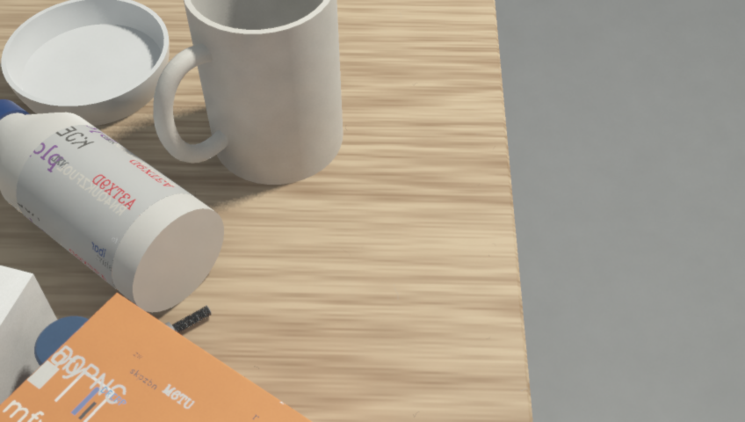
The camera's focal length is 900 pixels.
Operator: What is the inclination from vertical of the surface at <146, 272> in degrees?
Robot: about 0 deg
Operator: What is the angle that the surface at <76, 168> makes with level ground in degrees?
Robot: about 10 deg
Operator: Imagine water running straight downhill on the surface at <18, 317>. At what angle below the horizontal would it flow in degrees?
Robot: about 90 deg
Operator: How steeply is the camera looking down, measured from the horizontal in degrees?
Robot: about 51 deg
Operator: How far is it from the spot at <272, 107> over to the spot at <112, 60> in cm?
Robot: about 16 centimetres
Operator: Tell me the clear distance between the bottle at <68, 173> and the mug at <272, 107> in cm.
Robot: about 1 centimetre
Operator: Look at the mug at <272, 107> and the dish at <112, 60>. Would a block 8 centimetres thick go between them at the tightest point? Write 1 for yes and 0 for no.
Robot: 0
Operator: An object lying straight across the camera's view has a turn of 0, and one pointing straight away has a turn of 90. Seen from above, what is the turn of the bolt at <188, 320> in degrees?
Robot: about 35 deg
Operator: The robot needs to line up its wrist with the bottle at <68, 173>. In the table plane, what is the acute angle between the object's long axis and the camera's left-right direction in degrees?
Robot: about 39 deg
